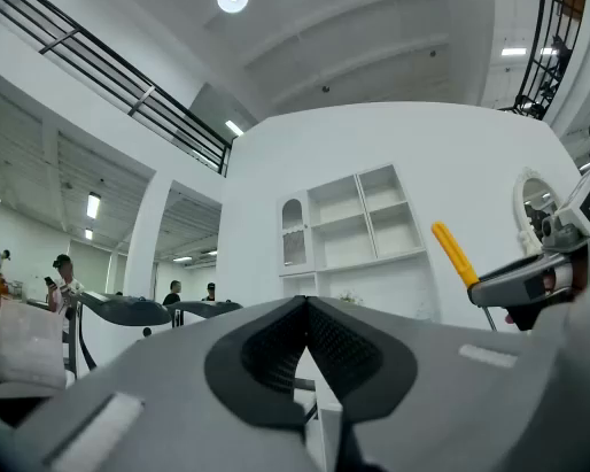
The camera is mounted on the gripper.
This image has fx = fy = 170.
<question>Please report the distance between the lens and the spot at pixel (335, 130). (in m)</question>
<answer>1.599</answer>
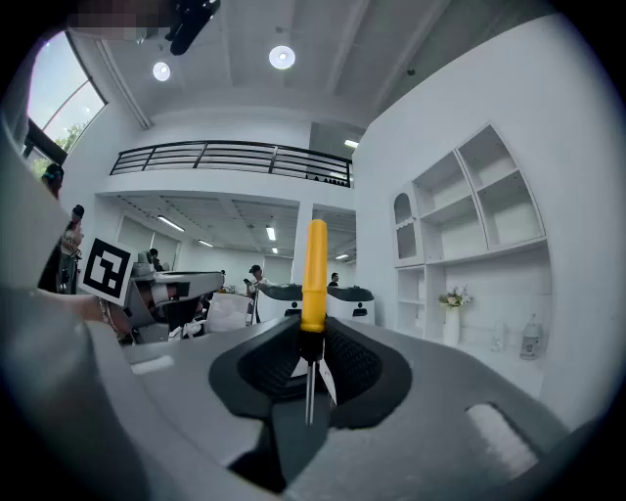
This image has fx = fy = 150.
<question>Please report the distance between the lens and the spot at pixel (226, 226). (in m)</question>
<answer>3.912</answer>
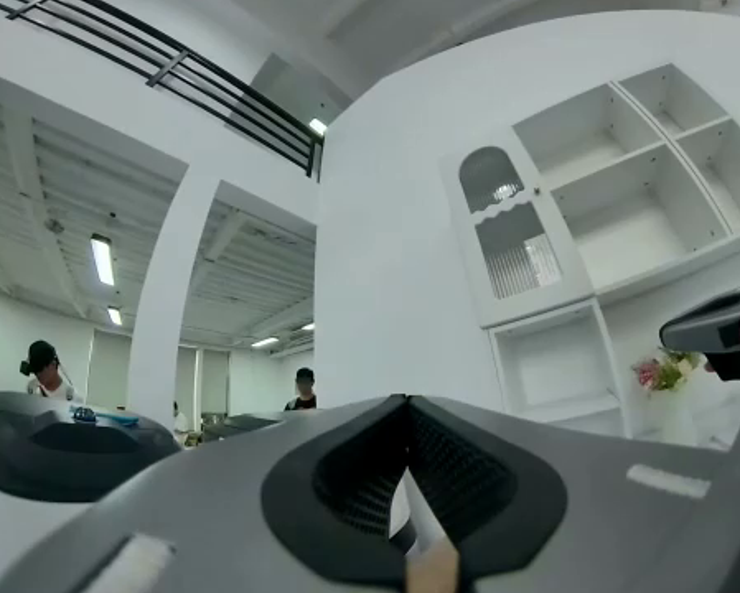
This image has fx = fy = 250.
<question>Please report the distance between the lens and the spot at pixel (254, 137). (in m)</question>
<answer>1.780</answer>
